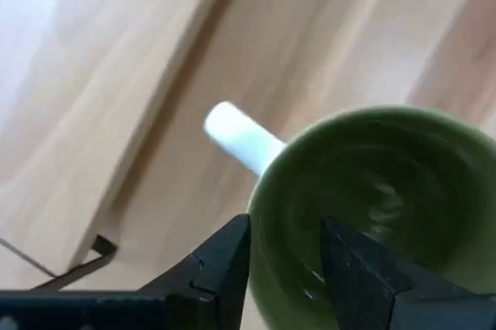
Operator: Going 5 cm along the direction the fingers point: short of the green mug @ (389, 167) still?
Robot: No
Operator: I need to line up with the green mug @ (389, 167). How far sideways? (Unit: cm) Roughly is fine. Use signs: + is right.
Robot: 4
